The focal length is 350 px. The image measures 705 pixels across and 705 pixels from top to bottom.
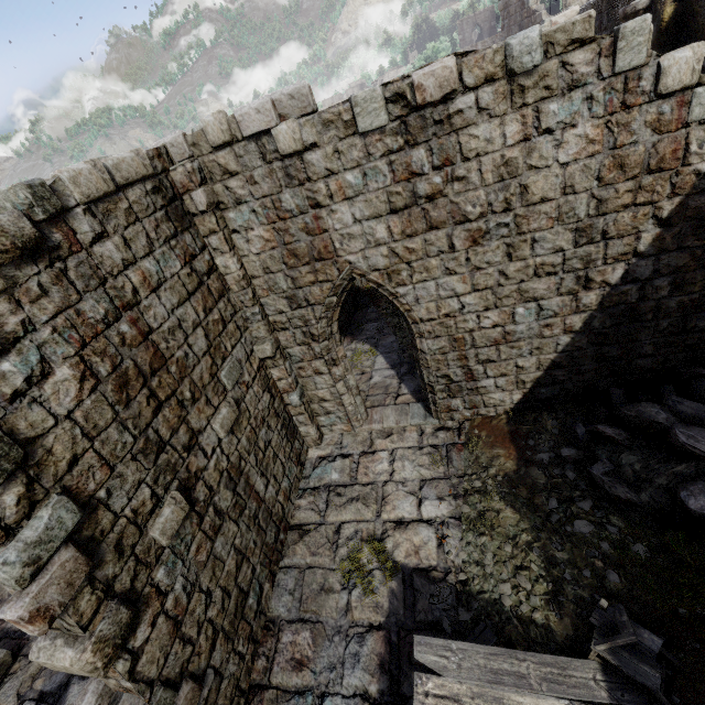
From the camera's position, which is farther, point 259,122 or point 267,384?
point 267,384

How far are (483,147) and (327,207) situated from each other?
8.01 ft

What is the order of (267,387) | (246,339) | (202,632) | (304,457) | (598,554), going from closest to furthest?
1. (202,632)
2. (598,554)
3. (246,339)
4. (267,387)
5. (304,457)

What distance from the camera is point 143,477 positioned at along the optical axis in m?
4.43

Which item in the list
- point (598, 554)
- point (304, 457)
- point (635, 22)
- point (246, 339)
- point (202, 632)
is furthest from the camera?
point (304, 457)

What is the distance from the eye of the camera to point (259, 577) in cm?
617

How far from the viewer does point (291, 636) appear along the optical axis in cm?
580

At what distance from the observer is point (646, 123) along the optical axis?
4555 mm

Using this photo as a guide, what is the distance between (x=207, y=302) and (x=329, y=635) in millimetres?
5772

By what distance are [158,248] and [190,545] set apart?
13.9 ft

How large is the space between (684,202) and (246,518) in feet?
27.3

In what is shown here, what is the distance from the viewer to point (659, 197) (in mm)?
4988

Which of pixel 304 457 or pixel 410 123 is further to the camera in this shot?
pixel 304 457

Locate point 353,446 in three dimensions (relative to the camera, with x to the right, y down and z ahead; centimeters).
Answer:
(1, 227, 851)

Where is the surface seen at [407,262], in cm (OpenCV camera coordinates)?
(94, -155, 609)

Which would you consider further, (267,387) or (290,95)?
(267,387)

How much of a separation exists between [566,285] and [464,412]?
11.3ft

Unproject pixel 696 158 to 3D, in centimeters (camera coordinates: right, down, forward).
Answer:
(454, -256, 465)

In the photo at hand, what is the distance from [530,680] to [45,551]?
5.38 meters

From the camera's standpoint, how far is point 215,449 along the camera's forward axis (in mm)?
5715

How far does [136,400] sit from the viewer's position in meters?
4.45

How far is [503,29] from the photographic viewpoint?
20.1m

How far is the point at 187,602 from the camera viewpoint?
4.70 m
